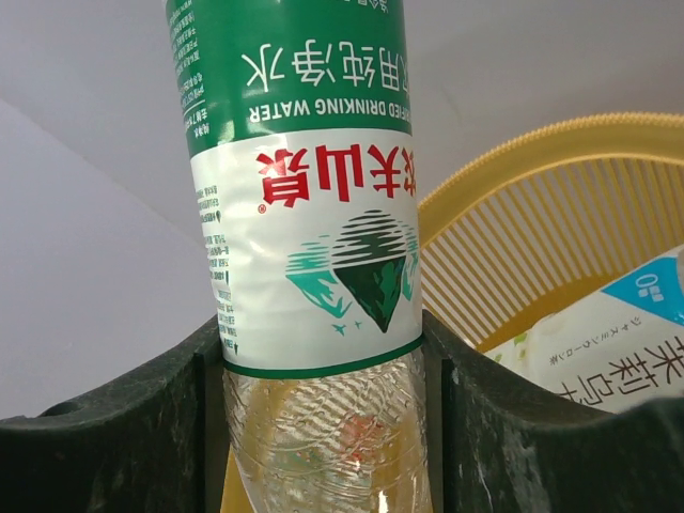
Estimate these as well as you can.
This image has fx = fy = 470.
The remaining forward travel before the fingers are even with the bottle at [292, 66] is 1.6 cm.
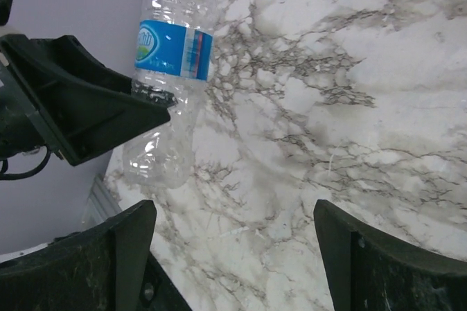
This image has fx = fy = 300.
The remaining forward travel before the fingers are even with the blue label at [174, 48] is 14.4 cm.
